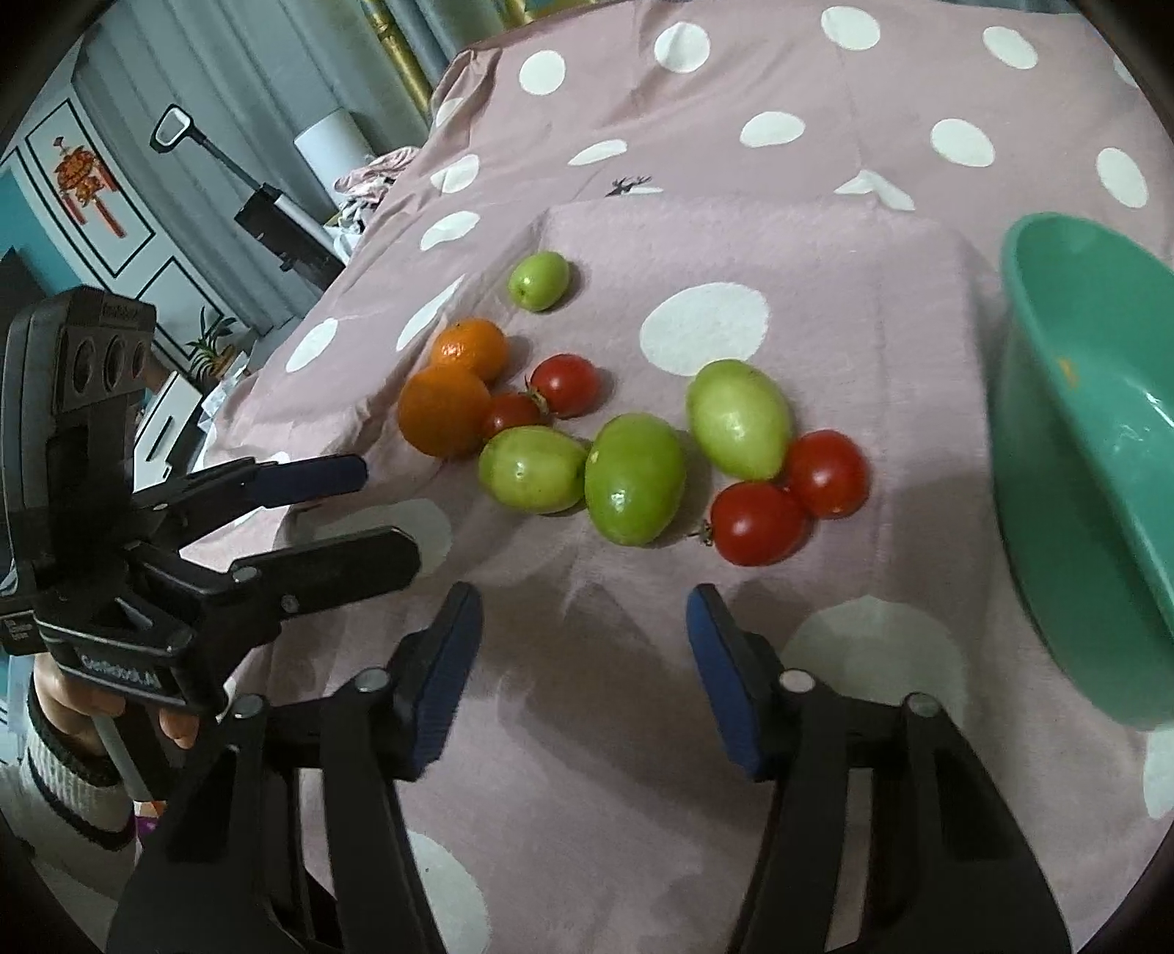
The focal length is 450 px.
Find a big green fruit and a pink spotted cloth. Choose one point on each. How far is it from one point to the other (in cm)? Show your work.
Big green fruit: pixel (633, 485), depth ~ 14.2 cm
Pink spotted cloth: pixel (679, 147), depth ~ 36.6 cm
Offset across the image ~ 35.3 cm
Depth offset = 36.6 - 14.2 = 22.4 cm
Total distance = sqrt(offset across the image**2 + depth offset**2) = sqrt(35.3**2 + 22.4**2) = 41.8 cm
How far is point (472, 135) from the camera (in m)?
0.479
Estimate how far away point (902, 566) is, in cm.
10.6
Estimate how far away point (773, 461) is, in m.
0.137
